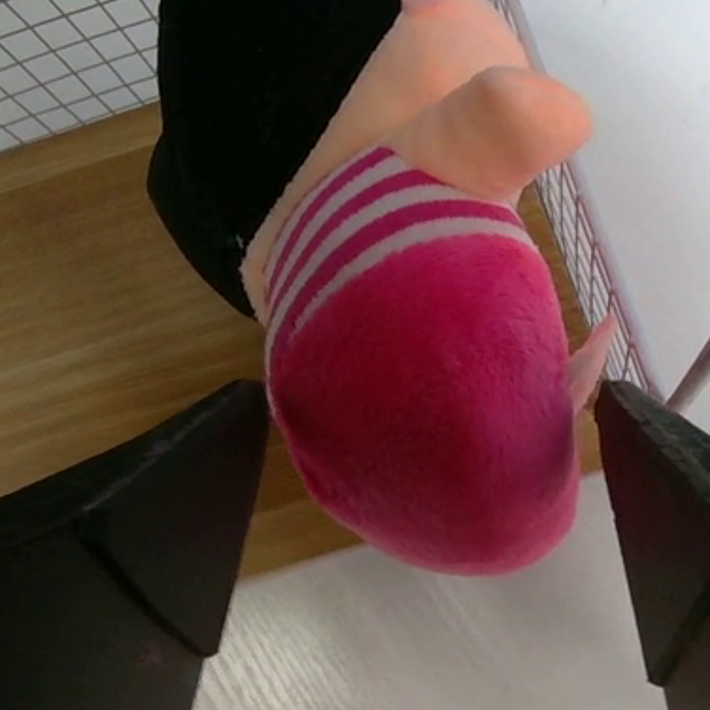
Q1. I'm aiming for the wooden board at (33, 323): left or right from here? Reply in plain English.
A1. The side of the gripper that the wooden board at (33, 323) is on is the left.

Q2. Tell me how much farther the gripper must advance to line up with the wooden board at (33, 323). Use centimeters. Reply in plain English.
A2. The forward offset of the wooden board at (33, 323) from the gripper's fingertips along the tool axis is 8.0 centimeters.

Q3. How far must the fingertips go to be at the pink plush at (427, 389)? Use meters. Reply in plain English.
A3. The straight-line distance between the gripper tips and the pink plush at (427, 389) is 0.026 meters.

